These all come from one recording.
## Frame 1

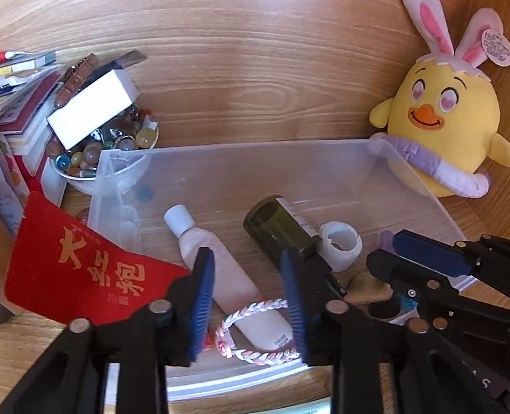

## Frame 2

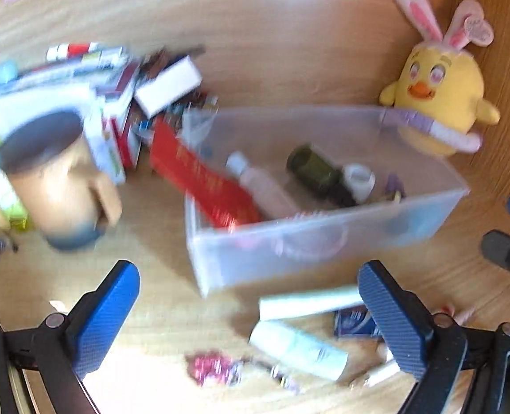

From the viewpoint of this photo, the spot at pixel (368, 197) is 291 mm away.
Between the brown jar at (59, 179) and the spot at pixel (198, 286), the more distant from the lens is the spot at pixel (198, 286).
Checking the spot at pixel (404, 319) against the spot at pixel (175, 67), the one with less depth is the spot at pixel (404, 319).
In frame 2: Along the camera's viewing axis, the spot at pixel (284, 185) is 298 mm out.
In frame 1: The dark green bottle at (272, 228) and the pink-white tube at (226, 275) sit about 47 mm from each other.
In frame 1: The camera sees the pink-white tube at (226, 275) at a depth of 190 mm.
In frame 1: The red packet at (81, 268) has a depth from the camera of 102 mm.
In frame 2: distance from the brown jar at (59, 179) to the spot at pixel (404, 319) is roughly 224 mm
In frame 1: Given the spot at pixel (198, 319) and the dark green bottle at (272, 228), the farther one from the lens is the dark green bottle at (272, 228).
